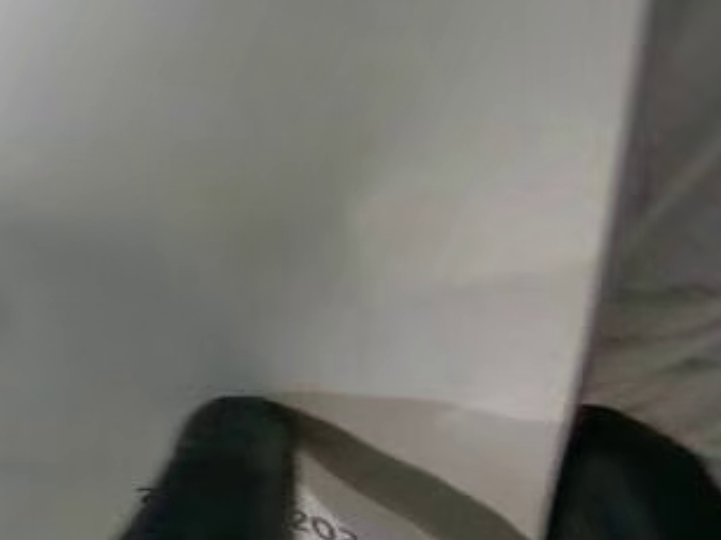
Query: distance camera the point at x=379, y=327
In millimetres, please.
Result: 88 mm
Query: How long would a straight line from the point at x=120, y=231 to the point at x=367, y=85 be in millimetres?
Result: 26 mm
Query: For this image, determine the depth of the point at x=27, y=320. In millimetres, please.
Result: 90 mm
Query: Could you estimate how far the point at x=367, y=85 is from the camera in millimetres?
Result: 75 mm
